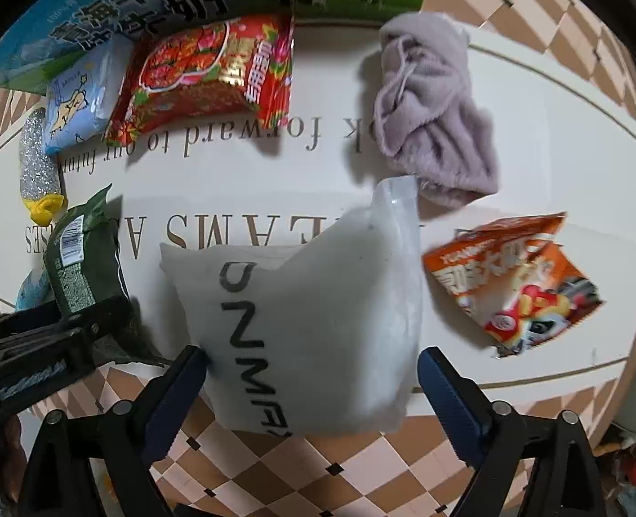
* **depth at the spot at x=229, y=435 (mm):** 230
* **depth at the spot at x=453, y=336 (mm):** 197
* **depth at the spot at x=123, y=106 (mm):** 152
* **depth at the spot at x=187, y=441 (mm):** 236
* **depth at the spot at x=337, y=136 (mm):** 183
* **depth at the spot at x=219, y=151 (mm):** 188
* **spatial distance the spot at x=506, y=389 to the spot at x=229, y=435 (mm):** 284
